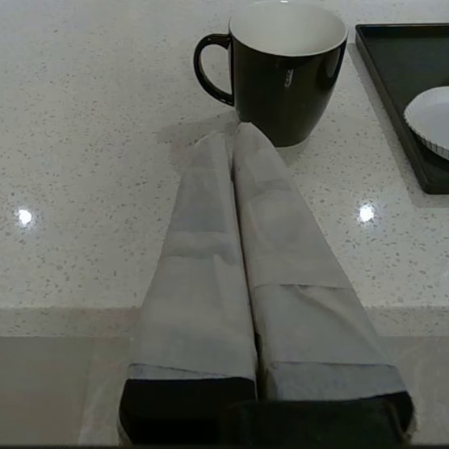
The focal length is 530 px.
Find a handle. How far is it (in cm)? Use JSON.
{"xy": [218, 39], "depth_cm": 42.6}
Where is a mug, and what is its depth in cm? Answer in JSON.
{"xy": [283, 40], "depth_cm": 45.3}
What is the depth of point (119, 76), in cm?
54.9
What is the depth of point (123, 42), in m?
0.602
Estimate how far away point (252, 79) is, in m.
0.404
